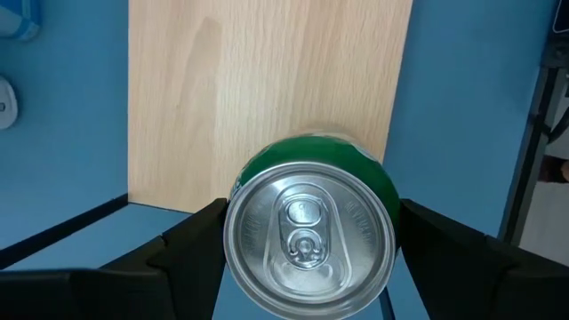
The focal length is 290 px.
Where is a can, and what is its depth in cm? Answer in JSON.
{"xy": [313, 219], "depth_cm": 8.7}
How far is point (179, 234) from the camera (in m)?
0.075
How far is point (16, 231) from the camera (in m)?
0.306
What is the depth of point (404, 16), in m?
0.174
